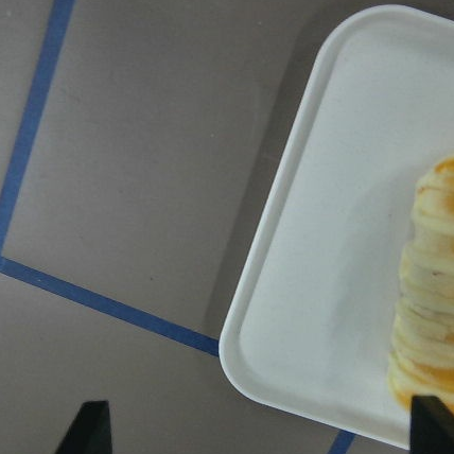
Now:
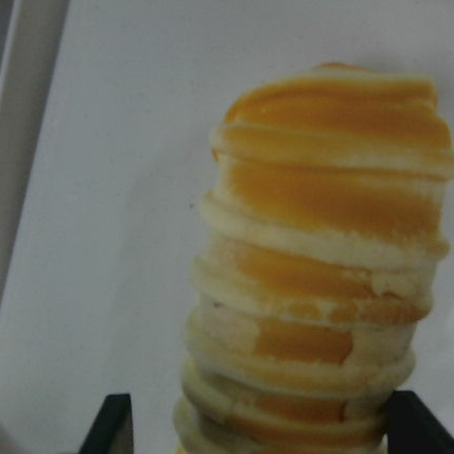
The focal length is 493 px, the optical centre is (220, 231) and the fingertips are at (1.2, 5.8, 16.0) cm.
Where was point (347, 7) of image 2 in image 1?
out of view
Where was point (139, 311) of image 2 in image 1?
[353, 284]
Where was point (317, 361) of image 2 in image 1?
out of view
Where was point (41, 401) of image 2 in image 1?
[279, 347]
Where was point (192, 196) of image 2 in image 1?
[391, 209]
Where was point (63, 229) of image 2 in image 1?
[305, 233]
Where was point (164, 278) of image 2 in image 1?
[370, 261]
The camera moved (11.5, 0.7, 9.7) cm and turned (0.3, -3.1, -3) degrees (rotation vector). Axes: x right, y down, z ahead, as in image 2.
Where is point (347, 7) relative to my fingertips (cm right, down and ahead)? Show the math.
In image 1: out of view, so can't triangulate
Depth by eye: about 14.1 cm
Right of the camera = (x - centre x) * depth / focal length = (347 - 220) * 14.1 / 493 = 3.6 cm
Down from the camera = (y - centre y) * depth / focal length = (7 - 231) * 14.1 / 493 = -6.4 cm
From the fingertips = (right, down, depth) - fingertips = (3.6, -6.4, 14.1) - (1.2, 5.8, 16.0) = (2.4, -12.2, -1.9) cm
Would the fingertips close on that exact spot? no
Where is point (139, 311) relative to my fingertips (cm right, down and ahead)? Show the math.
In image 1: (353, 284)
Lens distortion: small
With the camera's turn undone = (353, 284) rotated by (-0.3, 3.1, 3) degrees = (379, 295)
Disparity in x = 379 - 139 = 240 px
Pixels from centre = 379 - 220 = 159 px
Depth = (focal length * move right - pixels from centre * move ahead) / disparity = (493 * 11.5 - 159 * 9.7) / 240 = (5669.5 - 1542.3) / 240 = 4127.2 / 240 = 17.2 cm
Right of the camera = (x - centre x) * depth / focal length = (139 - 220) * 17.2 / 493 = -2.8 cm
Down from the camera = (y - centre y) * depth / focal length = (311 - 231) * 17.2 / 493 = 2.8 cm
From the fingertips = (right, down, depth) - fingertips = (-2.8, 2.8, 17.2) - (1.2, 5.8, 16.0) = (-4.0, -3.0, 1.2) cm
Would the fingertips close on that exact spot? no
